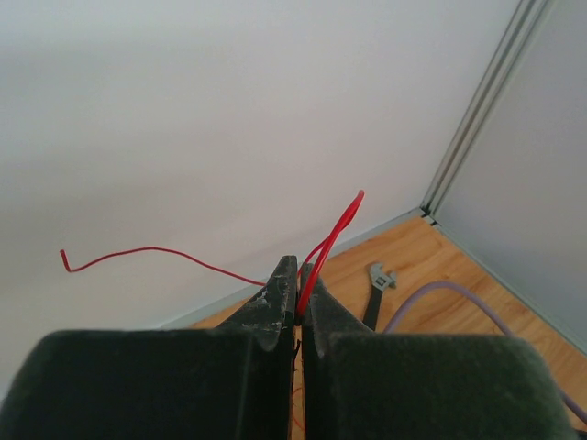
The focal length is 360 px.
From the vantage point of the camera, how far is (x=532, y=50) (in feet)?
1.965

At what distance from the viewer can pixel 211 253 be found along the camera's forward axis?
1.728 ft

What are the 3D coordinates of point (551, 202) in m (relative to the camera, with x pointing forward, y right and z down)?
(0.649, 0.463, -0.039)

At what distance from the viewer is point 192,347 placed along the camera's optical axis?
0.034 m

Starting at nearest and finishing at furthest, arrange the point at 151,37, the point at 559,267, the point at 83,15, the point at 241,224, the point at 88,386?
the point at 88,386
the point at 83,15
the point at 151,37
the point at 241,224
the point at 559,267

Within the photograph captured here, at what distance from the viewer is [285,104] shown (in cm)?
42.6

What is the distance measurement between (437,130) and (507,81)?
144mm

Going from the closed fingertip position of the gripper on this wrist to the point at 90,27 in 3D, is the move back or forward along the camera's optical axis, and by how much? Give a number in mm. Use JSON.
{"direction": "forward", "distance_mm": 118}

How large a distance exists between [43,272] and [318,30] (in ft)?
1.302

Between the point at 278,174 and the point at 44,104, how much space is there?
0.918ft

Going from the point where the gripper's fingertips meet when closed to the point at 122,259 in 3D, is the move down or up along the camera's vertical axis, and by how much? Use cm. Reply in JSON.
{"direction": "down", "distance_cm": 2.6}

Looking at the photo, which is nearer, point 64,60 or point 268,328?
point 268,328

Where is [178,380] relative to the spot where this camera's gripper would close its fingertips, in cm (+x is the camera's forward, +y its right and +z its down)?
(-11.8, -1.0, -0.4)

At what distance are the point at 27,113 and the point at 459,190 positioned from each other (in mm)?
778

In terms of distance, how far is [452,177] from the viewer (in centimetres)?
79.5

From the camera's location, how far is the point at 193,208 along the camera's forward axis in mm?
448

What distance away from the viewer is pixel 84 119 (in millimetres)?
308

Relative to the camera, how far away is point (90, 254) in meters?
0.404

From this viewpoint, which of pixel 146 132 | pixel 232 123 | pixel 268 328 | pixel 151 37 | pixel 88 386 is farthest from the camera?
pixel 232 123

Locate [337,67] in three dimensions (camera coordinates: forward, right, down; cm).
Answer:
(43.4, 4.6, -19.0)

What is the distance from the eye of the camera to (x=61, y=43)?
0.264 meters

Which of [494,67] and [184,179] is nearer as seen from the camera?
[184,179]

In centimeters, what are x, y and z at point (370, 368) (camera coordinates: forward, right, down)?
(3.3, 0.6, 1.3)

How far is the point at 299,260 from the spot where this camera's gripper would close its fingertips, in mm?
549

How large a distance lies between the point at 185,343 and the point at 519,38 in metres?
0.746

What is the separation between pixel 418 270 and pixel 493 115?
1.092 ft

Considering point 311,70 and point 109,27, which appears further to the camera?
point 311,70
